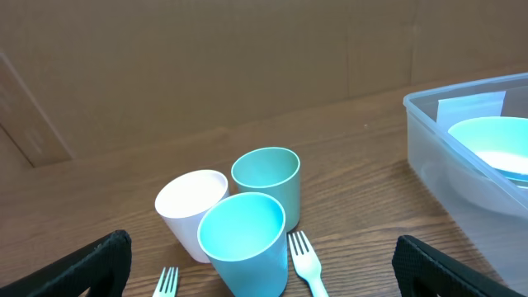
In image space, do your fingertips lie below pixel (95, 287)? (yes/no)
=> No.
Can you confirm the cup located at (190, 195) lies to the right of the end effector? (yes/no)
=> No.
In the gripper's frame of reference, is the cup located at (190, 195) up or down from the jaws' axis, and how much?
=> Down 10.7 cm.
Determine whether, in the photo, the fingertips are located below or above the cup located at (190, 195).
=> Below.
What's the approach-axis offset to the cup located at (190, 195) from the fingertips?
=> Approximately 17.7 cm.
